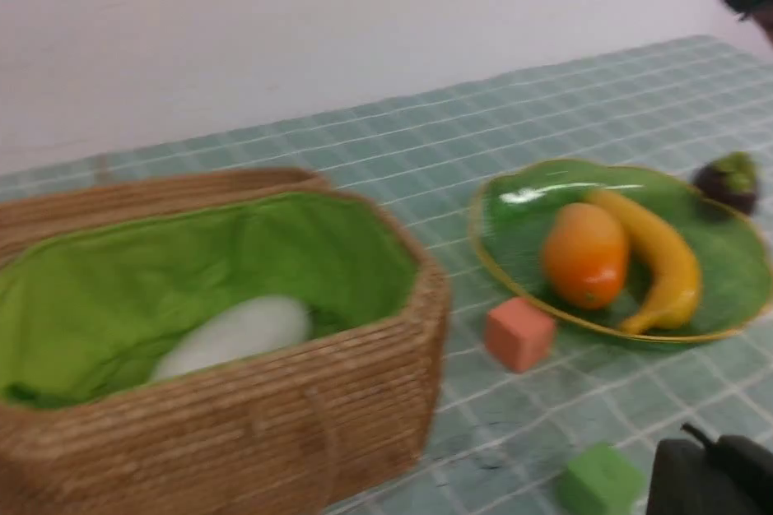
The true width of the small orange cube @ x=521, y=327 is 54 millimeters.
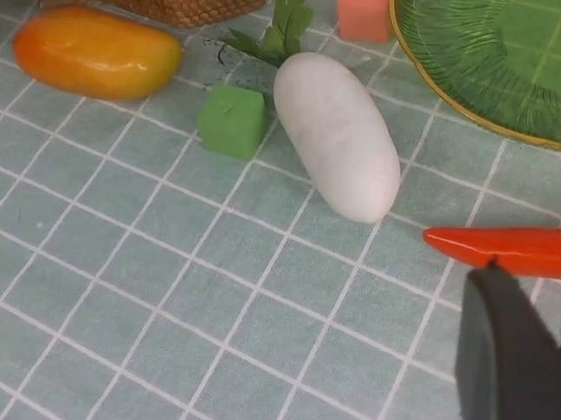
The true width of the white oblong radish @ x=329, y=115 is 55 millimeters.
